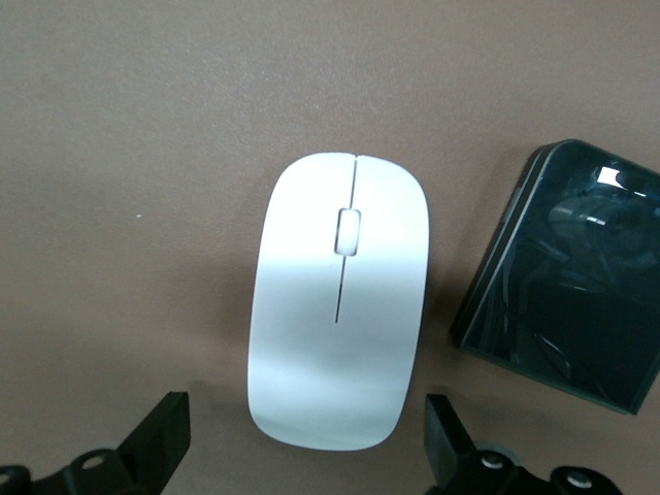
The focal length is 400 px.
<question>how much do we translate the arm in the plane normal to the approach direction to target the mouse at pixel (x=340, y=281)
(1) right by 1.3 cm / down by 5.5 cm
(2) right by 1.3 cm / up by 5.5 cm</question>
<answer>2</answer>
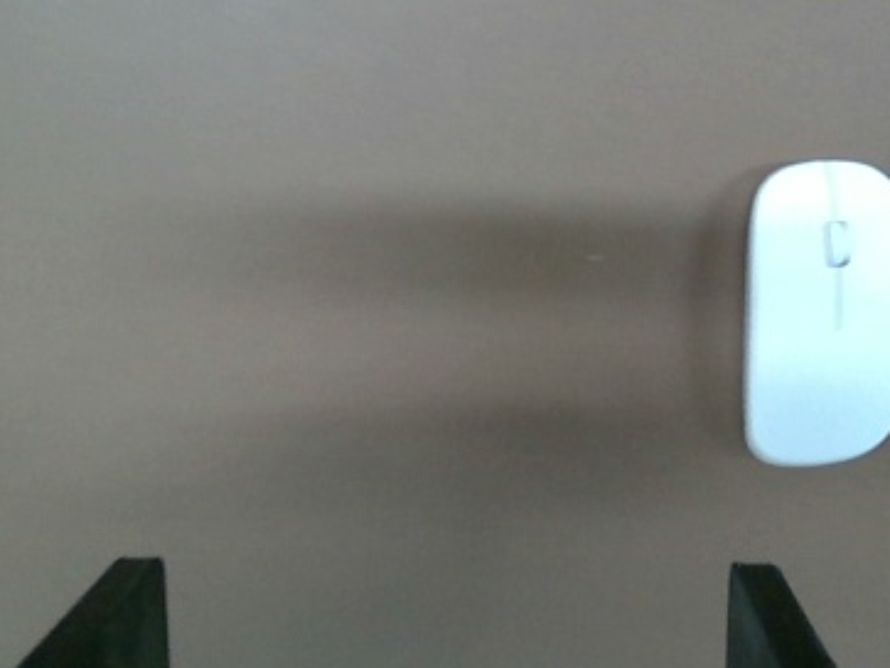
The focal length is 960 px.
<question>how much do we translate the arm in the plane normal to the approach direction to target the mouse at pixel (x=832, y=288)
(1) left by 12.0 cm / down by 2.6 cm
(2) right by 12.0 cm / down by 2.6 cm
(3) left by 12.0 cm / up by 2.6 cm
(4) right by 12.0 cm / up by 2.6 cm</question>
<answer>4</answer>
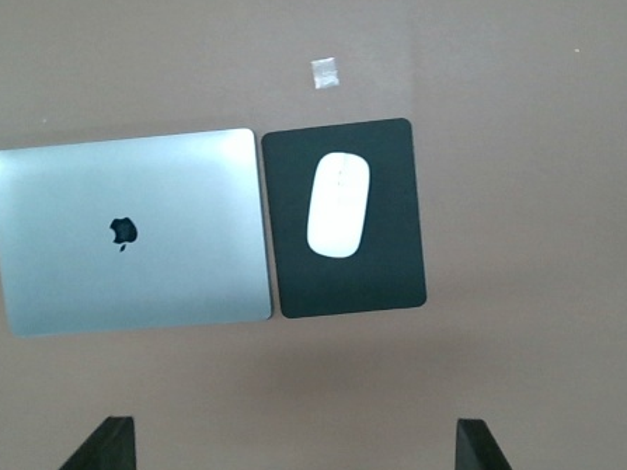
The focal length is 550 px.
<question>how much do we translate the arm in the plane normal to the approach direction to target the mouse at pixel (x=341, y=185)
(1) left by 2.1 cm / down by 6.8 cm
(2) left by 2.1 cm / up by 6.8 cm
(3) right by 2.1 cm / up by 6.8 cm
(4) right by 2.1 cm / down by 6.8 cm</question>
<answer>3</answer>
